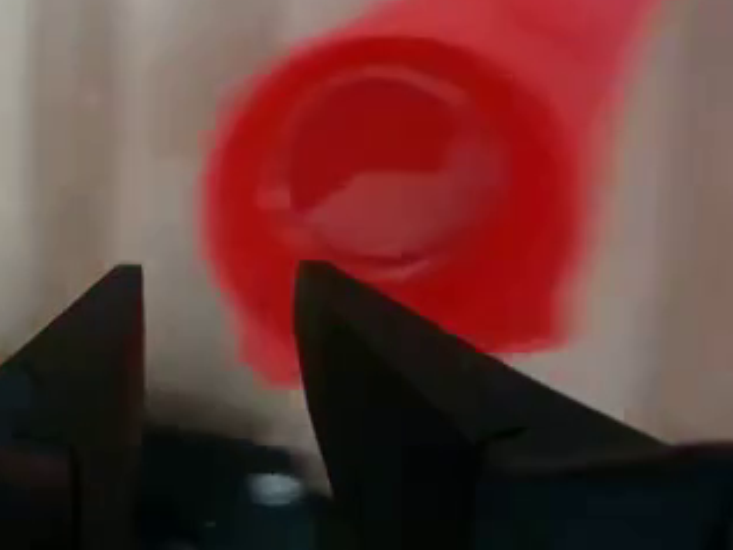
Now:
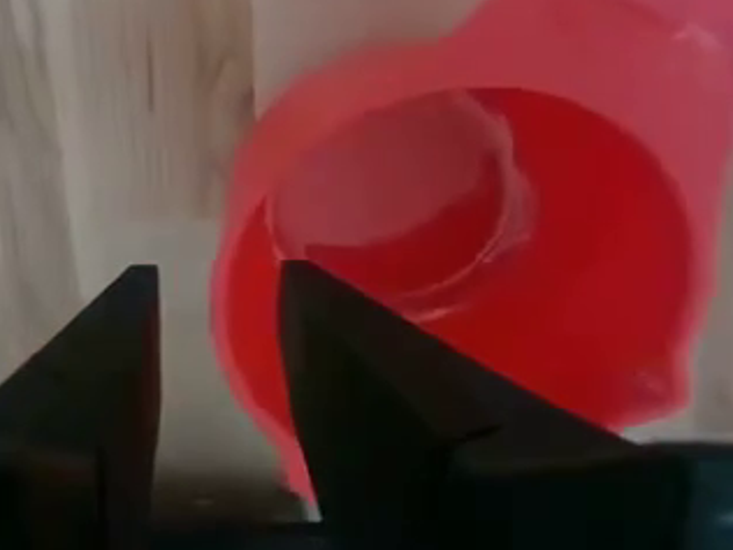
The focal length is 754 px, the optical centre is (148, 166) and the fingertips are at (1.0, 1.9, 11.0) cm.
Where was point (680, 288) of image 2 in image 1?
[561, 240]
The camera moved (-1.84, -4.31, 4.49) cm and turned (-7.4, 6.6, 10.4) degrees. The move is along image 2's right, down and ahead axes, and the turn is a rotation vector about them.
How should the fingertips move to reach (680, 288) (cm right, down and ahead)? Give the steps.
In image 1: (561, 240)
Lens distortion: small
With the camera's turn undone = (561, 240) rotated by (7.4, -6.6, -10.4) degrees = (453, 77)
Disparity in x = 453 - 680 = -227 px
Pixels from centre = 453 - 148 = 305 px
Depth = (focal length · move right - pixels from centre · move ahead) / disparity = (754 · (-1.84) - 305 · 4.49) / (-227) = (-1387.36 - 1369.45) / (-227) = -2756.81 / (-227) = 12.1 cm
Right of the camera = (x - centre x) · depth / focal length = (680 - 148) · 12.1 / 754 = 8.5 cm
Down from the camera = (y - centre y) · depth / focal length = (288 - 166) · 12.1 / 754 = 2.0 cm
Offset = (right, down, depth) - fingertips = (8.5, 2.0, 12.1) - (1.0, 1.9, 11.0) = (7.5, 0.1, 1.1) cm
Would the fingertips close on that exact spot? no
